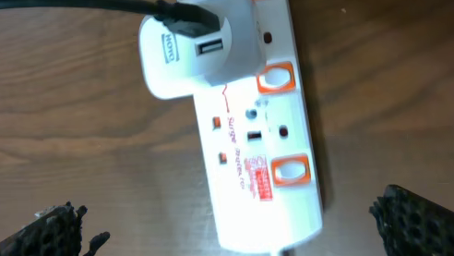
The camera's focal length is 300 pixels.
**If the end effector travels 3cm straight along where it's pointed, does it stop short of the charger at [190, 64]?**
yes

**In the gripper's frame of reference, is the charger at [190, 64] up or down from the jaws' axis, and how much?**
up by 3cm

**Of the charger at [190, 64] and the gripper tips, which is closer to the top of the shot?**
the charger at [190, 64]

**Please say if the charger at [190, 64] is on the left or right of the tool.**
left

